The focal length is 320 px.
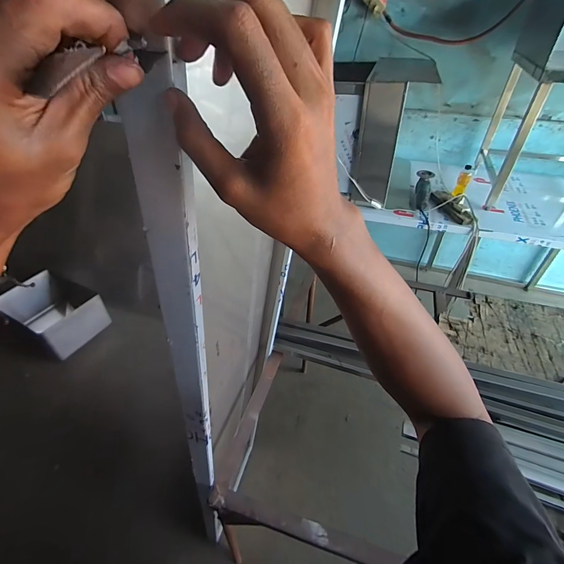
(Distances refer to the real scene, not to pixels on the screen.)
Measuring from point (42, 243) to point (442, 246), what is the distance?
9.109 ft

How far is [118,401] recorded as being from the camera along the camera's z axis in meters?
1.953

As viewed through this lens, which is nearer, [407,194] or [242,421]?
[242,421]

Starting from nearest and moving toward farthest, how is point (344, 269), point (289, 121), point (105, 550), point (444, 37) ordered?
point (289, 121), point (344, 269), point (105, 550), point (444, 37)

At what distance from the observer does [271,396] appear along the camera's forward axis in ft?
5.654

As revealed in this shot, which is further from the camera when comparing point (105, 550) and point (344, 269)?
point (105, 550)

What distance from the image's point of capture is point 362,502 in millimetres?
1464

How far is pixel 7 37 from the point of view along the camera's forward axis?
0.121 metres

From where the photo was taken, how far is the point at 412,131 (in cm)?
200.9

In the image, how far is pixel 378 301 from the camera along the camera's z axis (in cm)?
24.3

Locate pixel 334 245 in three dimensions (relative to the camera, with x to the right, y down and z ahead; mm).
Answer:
(36, -25, 217)

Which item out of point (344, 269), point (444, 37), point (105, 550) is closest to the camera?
point (344, 269)

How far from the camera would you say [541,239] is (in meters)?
1.377

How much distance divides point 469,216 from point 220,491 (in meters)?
1.447

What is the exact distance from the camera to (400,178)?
6.702 ft

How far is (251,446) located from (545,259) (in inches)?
85.64

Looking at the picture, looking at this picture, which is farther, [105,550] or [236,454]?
[105,550]

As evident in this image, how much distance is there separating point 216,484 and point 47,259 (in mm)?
2197

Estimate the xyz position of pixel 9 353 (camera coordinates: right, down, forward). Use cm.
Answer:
(-154.0, 40.3, 179.6)

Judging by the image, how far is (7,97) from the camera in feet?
0.436

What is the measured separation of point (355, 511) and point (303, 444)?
36.2 centimetres

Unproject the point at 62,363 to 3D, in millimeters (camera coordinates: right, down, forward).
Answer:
(-1314, 489, 1898)

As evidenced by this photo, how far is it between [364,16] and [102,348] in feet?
7.979
